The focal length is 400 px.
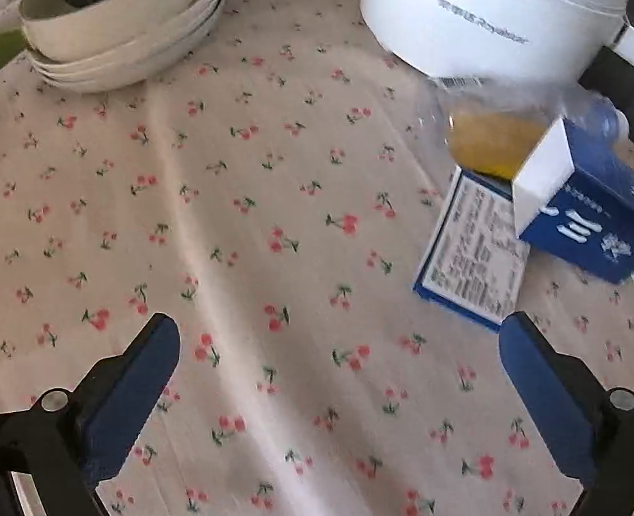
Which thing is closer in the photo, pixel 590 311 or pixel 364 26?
pixel 590 311

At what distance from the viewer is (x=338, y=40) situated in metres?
0.289

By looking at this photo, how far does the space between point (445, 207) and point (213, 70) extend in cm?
19.2

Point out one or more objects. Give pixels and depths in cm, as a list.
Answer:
- flat blue-and-white box (477, 255): 19.8 cm
- blue milk carton (592, 217): 17.8 cm
- cherry tablecloth (246, 252): 20.7 cm

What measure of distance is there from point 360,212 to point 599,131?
0.617 ft

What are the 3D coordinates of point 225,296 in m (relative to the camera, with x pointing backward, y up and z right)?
(-0.196, -0.020, -0.046)

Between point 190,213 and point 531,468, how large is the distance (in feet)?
0.765

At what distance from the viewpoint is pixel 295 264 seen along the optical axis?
0.679 feet

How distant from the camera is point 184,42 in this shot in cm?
24.2

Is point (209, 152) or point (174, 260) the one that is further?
point (209, 152)

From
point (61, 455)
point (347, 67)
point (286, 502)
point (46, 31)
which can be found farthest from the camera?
point (347, 67)

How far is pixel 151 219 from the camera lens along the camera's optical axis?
0.717 ft

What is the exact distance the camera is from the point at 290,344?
18.9 centimetres

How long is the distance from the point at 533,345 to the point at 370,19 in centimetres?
28.7

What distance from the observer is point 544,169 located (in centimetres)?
18.6

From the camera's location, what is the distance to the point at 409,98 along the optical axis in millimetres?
268

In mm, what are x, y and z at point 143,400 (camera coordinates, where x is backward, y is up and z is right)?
(-88, -36, -43)

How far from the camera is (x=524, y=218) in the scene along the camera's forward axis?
0.649 ft
